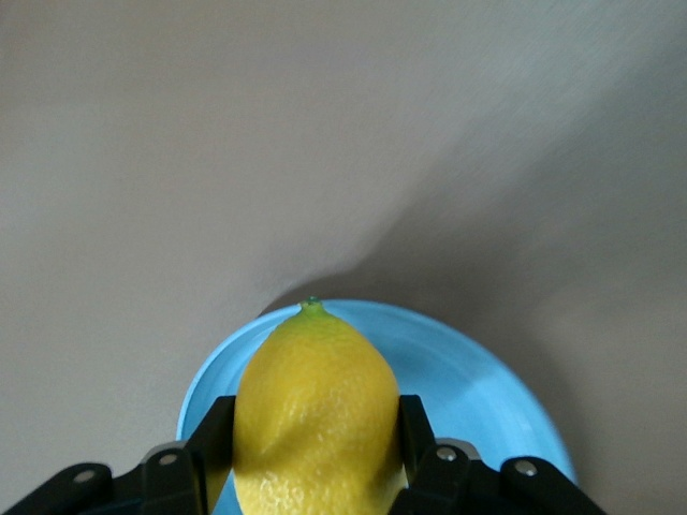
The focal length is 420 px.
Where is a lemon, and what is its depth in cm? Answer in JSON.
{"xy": [316, 412], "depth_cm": 12.9}
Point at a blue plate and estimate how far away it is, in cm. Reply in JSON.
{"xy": [476, 401], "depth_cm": 19.6}
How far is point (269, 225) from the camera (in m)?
0.21
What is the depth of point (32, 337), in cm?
26.6
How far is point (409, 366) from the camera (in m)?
0.20
